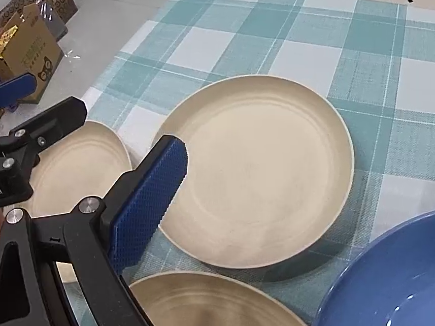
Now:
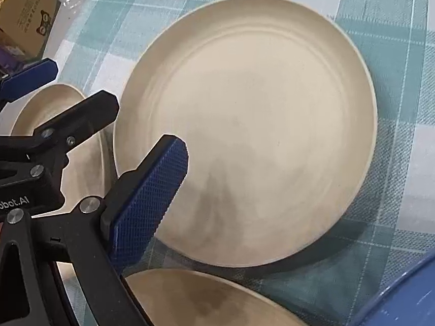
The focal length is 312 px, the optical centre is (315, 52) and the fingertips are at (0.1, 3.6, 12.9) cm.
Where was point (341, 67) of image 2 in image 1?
[328, 130]
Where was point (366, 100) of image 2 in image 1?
[346, 155]
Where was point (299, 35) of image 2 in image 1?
[297, 107]
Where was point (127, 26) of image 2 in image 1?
[154, 86]
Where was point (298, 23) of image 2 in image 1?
[297, 98]
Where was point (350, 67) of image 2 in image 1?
[336, 131]
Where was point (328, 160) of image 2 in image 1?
[316, 197]
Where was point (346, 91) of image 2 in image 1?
[332, 148]
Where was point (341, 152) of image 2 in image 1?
[326, 191]
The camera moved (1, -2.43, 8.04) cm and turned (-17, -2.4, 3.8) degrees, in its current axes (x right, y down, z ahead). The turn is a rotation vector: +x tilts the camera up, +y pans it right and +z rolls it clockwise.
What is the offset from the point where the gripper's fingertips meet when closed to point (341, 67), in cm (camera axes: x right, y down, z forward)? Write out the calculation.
Same point in image 1: (328, 130)
Lens distortion: too large to triangulate
Depth: about 21.4 cm
Right of the camera = (x - centre x) * depth / focal length = (341 - 315) * 21.4 / 312 = 1.8 cm
Down from the camera = (y - centre y) * depth / focal length = (67 - 52) * 21.4 / 312 = 1.0 cm
From the fingertips = (right, down, depth) - fingertips = (1.8, 1.0, 21.4) - (0.1, 3.6, 12.9) = (1.7, -2.6, 8.5) cm
Between the fingers? no
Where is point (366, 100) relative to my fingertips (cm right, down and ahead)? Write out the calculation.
Same point in image 1: (346, 155)
Lens distortion: too large to triangulate
Depth: about 19.0 cm
Right of the camera = (x - centre x) * depth / focal length = (366 - 315) * 19.0 / 312 = 3.1 cm
Down from the camera = (y - centre y) * depth / focal length = (100 - 52) * 19.0 / 312 = 2.9 cm
From the fingertips = (right, down, depth) - fingertips = (3.1, 2.9, 19.0) - (0.1, 3.6, 12.9) = (3.0, -0.7, 6.1) cm
Between the fingers? no
